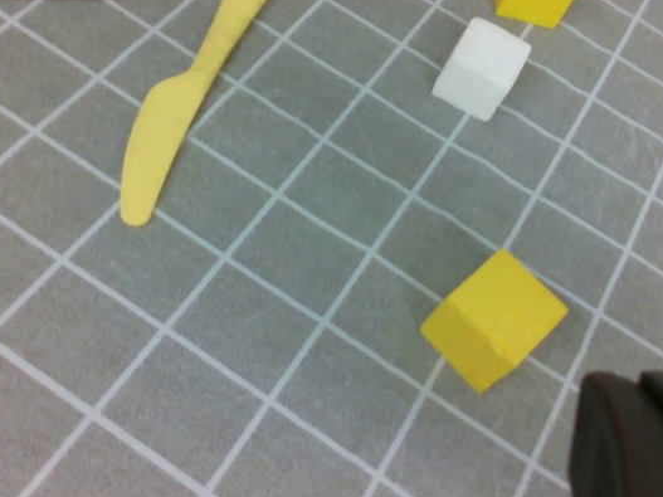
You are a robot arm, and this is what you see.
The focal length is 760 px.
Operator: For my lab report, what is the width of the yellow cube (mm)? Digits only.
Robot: 47
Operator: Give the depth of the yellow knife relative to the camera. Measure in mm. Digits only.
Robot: 345
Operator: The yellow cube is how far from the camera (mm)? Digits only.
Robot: 279
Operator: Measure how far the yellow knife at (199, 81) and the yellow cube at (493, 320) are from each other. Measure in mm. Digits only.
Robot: 169
